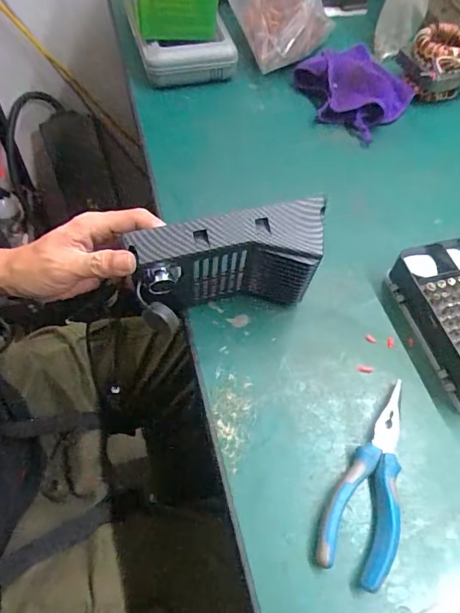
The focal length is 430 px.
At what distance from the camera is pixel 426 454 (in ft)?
1.149

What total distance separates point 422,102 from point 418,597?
60.7 cm

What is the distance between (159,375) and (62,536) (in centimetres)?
28.2

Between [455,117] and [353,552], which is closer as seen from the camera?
[353,552]

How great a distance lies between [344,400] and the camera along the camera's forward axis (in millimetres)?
372

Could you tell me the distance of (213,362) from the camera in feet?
1.268

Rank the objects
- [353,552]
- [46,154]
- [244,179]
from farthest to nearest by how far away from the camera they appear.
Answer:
[46,154] → [244,179] → [353,552]

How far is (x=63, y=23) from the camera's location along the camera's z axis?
2.662 feet

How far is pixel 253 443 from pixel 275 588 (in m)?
0.099

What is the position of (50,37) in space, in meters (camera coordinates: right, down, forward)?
(-0.344, -0.516, 0.839)

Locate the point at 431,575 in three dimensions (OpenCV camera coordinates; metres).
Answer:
(0.144, 0.193, 0.307)

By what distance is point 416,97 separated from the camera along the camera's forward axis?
61.2cm

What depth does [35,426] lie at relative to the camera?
55.1 cm

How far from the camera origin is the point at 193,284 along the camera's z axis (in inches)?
14.66

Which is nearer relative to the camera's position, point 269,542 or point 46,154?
point 269,542

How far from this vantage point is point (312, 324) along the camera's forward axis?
410 mm

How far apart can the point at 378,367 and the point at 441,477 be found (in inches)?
3.96

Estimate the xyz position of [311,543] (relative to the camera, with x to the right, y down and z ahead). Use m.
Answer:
(0.060, 0.173, 0.318)

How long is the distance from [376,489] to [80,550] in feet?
1.116

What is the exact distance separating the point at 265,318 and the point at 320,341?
0.055 m

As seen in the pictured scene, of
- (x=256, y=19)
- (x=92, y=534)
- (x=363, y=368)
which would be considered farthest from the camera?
(x=256, y=19)

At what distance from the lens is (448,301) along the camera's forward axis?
1.243ft

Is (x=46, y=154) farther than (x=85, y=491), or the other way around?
(x=46, y=154)
